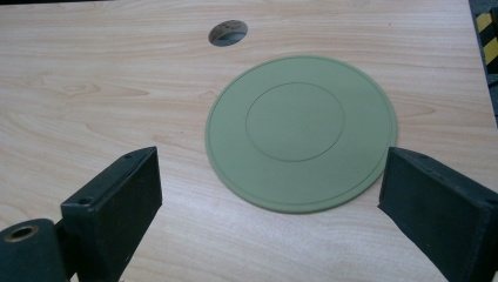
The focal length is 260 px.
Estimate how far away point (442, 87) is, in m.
0.21
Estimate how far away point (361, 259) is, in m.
0.16
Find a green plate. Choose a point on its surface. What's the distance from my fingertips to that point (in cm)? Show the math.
Where the fingertips would meet: pixel (268, 155), depth ~ 11.2 cm
Green plate: pixel (301, 125), depth ~ 21.6 cm
Ahead = object depth - fingertip depth = 21.6 - 11.2 = 10.4 cm
Right of the fingertips ~ 3.6 cm
Down from the fingertips ~ -2.0 cm
Straight-line distance = sqrt(ahead**2 + right**2 + down**2) = sqrt(10.4**2 + 3.6**2 + (-2.0)**2) = 11.2 cm
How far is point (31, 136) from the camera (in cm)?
28.7
